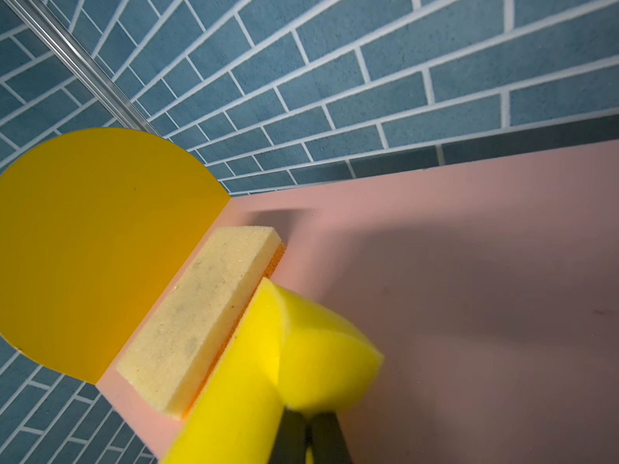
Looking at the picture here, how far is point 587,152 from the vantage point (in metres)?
0.130

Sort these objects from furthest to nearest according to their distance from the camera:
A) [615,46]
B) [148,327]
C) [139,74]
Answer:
[139,74]
[615,46]
[148,327]

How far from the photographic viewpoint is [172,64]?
41.4 centimetres

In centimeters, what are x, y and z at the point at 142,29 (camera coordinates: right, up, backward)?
(-24.6, 27.8, -39.2)

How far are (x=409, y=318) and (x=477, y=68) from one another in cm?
24.3

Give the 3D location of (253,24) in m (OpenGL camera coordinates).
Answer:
(-0.064, 0.224, -0.310)

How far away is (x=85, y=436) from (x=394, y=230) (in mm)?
724

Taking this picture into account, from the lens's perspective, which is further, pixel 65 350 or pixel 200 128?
pixel 200 128

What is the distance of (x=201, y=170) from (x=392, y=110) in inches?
8.84

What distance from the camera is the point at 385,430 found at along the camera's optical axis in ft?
0.315

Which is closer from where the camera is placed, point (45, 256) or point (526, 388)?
point (526, 388)

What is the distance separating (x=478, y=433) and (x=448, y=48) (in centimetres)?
28.0

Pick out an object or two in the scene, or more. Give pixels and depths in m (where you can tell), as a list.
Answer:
- squeezed bright yellow sponge [289, 362]
- flat tan sponge [200, 313]: 0.158 m
- pink top board [490, 281]: 0.113 m

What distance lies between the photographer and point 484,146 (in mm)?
292

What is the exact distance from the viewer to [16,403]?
1.411 feet

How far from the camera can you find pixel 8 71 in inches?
17.06

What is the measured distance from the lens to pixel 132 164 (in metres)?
0.225

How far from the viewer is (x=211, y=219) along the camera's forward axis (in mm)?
284
